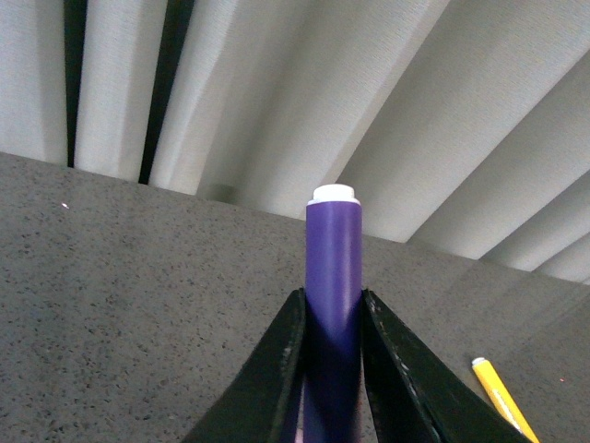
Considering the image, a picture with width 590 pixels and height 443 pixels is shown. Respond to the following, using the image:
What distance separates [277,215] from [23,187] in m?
0.224

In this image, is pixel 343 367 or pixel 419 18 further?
pixel 419 18

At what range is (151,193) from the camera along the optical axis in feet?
1.097

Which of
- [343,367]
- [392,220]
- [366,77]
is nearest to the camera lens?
[343,367]

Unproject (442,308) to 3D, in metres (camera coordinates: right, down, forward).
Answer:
(0.162, 0.090, 0.404)

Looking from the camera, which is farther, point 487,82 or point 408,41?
point 487,82

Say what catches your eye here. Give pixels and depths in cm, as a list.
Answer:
- dark purple pen (333, 269): 9.0 cm
- slim yellow marker (498, 391): 32.5 cm

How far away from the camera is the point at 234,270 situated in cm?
31.0

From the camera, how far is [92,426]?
0.608 feet

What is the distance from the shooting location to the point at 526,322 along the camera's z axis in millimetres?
461

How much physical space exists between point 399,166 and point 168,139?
0.772 feet

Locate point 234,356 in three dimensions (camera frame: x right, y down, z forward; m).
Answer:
(-0.041, 0.089, 0.250)

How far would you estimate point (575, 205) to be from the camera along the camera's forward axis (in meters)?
0.476

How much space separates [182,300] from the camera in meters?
0.266

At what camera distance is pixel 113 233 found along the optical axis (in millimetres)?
284

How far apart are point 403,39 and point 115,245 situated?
0.265 meters

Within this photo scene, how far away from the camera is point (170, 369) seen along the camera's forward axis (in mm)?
224
